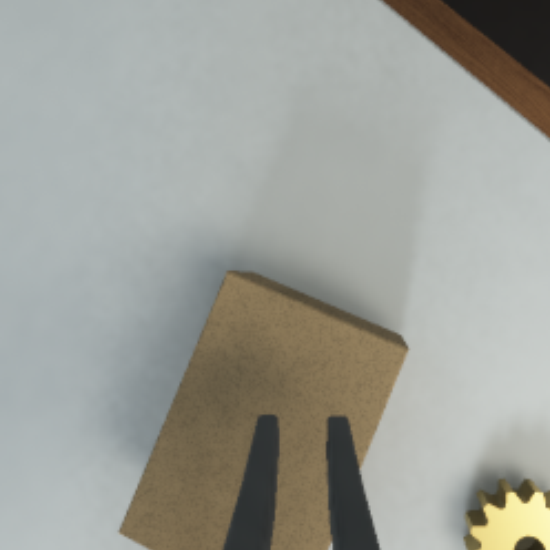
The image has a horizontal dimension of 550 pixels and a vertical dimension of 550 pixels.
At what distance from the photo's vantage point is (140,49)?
238mm

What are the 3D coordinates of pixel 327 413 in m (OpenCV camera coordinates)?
(0.019, 0.047, 0.176)

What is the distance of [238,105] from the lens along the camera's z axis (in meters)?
0.228

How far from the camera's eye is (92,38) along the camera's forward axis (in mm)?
243

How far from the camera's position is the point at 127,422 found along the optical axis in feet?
0.780

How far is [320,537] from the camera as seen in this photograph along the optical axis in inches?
6.96

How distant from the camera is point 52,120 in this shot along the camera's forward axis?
0.246 meters

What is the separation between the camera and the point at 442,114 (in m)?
0.210

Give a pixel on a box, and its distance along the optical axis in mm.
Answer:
(220, 409), 184 mm

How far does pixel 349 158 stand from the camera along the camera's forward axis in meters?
0.218
